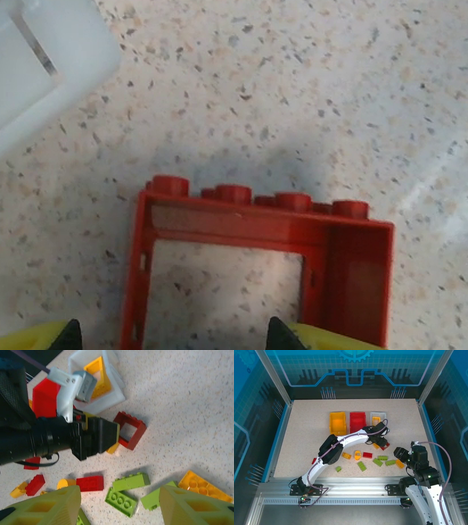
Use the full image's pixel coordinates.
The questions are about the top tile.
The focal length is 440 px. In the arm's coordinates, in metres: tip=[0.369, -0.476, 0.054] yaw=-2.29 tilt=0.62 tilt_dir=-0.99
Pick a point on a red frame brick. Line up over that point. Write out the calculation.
Red frame brick: pixel (261, 295)
Where the gripper would land: (153, 314)
Gap right in the image ~ 0.033 m
Gap up in the image ~ 0.005 m
Image right, in the arm's axes = (cos(yaw), sin(yaw)) = (cos(-2.29), sin(-2.29)) = (-0.659, -0.752)
Image up, in the arm's axes = (-sin(yaw), cos(yaw)) = (0.752, -0.659)
Move = gap right * image right + gap up * image up = 0.033 * (-0.659, -0.752) + 0.005 * (0.752, -0.659) = (-0.018, -0.028) m
Target = tip + move = (0.369, -0.476) + (-0.018, -0.028) = (0.351, -0.504) m
Length of the move = sqrt((-0.018)**2 + (-0.028)**2) = 0.033 m
Already lined up (within 0.02 m)? 0.033 >= 0.02, so no
